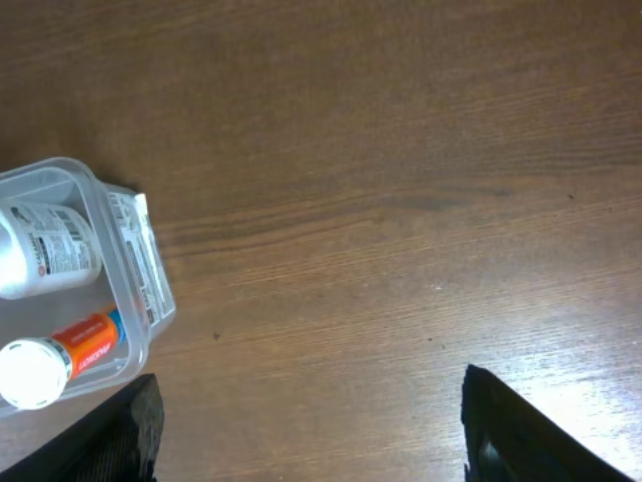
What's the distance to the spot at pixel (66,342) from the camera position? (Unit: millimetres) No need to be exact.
220
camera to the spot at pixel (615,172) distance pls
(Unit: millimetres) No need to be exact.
335
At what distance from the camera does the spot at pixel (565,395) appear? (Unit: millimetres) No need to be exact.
345
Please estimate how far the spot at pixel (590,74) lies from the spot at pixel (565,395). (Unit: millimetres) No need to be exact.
243
